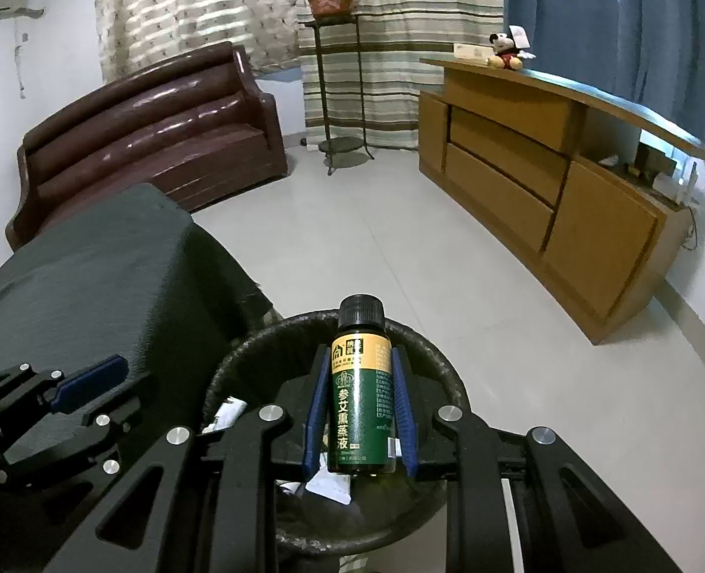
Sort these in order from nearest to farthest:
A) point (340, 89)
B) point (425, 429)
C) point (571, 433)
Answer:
1. point (425, 429)
2. point (571, 433)
3. point (340, 89)

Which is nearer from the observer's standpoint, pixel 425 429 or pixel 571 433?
pixel 425 429

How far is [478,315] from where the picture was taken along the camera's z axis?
89.5 cm

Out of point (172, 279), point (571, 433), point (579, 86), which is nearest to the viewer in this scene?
point (172, 279)

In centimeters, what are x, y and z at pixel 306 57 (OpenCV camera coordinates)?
(-32.7, -153.6, 163.8)

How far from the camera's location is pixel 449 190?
1394mm

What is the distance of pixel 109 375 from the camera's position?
4.96 inches

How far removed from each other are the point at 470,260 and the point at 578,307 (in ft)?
1.436

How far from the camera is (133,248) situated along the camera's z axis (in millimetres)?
274

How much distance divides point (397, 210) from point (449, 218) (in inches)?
9.52

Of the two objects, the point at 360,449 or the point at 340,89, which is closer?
the point at 360,449

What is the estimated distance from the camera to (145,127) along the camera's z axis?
1.495m

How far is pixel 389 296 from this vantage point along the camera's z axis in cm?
100.0

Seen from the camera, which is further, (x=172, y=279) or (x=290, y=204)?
(x=290, y=204)

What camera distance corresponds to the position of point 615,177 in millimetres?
522

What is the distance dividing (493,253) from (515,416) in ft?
2.148

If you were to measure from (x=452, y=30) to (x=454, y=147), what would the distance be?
32.36 inches

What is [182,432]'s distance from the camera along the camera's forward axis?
0.213 ft

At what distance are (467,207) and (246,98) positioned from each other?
1.472m

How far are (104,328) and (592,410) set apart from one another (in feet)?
3.240

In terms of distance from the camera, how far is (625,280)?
1.856ft

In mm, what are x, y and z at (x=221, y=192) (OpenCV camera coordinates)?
(-751, -531, 1587)

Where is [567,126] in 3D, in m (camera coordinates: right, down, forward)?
(0.562, -0.419, 0.581)
